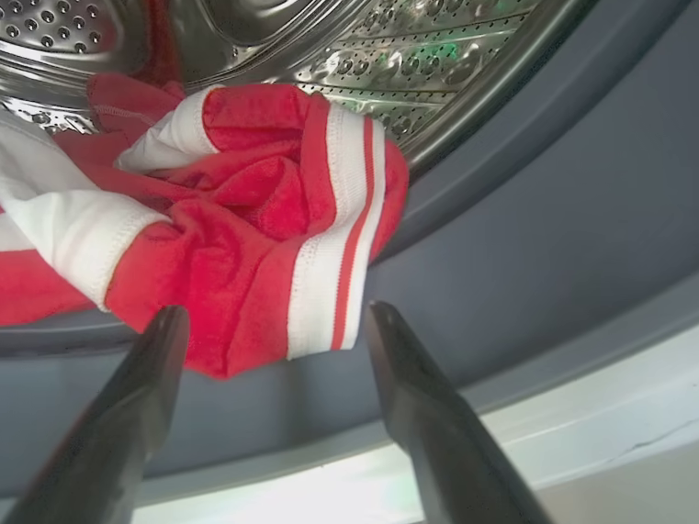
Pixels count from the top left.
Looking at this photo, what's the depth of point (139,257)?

roughly 11.9 cm

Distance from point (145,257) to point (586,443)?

roughly 15.5 cm

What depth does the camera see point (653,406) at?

roughly 15.6 cm

